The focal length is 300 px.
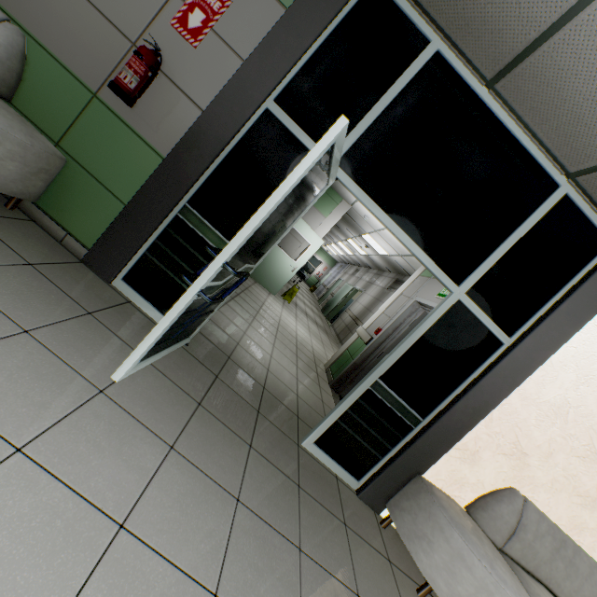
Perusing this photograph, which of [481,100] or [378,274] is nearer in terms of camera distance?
[481,100]

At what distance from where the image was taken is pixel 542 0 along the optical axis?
1.70 metres

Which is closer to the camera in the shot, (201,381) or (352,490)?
(201,381)

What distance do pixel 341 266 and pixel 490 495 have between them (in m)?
20.4

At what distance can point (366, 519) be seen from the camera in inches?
105

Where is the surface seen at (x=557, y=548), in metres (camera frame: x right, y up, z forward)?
(2.37, -2.29, 2.74)

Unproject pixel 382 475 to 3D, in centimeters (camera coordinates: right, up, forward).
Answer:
(80, -167, 283)

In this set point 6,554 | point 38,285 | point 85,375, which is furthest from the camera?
point 38,285

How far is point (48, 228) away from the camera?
2.51m

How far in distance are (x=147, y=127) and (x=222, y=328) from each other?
2.19 metres

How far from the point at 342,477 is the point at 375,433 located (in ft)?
1.79

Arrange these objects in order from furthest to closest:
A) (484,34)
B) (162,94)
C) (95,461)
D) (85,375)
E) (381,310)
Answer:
(381,310) → (162,94) → (484,34) → (85,375) → (95,461)

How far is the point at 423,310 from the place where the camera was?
16.6ft

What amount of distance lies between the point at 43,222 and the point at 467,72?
12.1 ft

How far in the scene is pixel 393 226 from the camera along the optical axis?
2564mm

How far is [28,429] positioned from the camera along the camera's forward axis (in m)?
1.24

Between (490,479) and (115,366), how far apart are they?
343cm

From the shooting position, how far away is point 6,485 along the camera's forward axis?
1.05 metres

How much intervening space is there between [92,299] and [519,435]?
3883 millimetres

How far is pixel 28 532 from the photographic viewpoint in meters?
1.00

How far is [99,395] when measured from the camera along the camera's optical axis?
1618mm

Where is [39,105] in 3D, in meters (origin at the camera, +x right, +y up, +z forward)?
(-2.07, 1.54, 2.39)

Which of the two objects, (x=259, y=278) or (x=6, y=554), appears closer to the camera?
(x=6, y=554)
